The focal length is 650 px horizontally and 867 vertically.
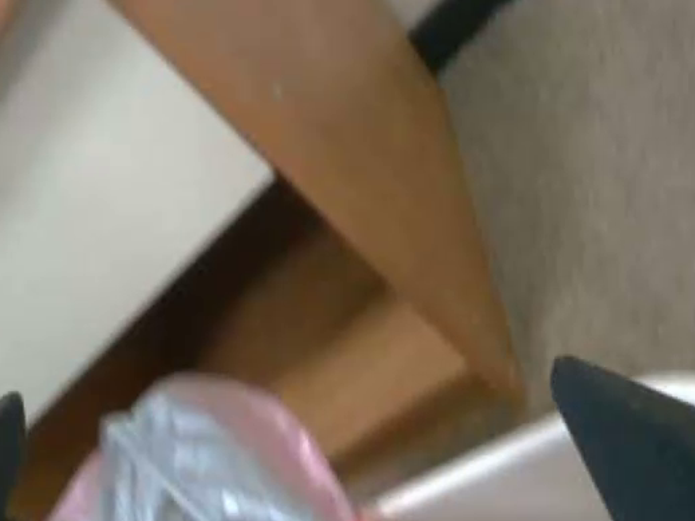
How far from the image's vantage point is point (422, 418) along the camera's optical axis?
1.744 ft

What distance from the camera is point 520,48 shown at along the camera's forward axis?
68.0cm

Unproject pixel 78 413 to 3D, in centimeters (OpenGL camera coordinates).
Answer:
(-27.4, -11.5, -62.5)

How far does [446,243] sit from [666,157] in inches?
6.78

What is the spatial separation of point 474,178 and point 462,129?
0.172 feet

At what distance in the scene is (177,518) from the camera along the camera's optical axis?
26.5 centimetres

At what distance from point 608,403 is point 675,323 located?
1.387 ft

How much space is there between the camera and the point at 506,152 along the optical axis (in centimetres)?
64.6

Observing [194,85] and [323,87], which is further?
[323,87]

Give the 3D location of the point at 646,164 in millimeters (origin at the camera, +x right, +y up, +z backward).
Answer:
(227, 55, -555)

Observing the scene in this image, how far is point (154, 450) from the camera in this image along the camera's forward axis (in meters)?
0.276

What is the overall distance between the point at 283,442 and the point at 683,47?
1.507 ft

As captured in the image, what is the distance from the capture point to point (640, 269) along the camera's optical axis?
526mm

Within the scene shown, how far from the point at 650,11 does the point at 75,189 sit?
0.492 m

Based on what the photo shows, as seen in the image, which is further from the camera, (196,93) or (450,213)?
(450,213)

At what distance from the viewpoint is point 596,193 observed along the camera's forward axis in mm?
572

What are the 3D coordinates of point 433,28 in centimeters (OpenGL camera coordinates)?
(8.4, 18.0, -71.6)

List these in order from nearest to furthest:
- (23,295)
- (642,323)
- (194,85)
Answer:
1. (194,85)
2. (23,295)
3. (642,323)

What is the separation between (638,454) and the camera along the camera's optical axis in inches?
4.16

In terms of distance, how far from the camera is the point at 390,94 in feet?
1.866

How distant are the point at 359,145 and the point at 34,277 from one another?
0.733ft

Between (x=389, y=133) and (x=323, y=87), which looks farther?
(x=389, y=133)

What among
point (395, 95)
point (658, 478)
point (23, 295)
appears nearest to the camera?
point (658, 478)
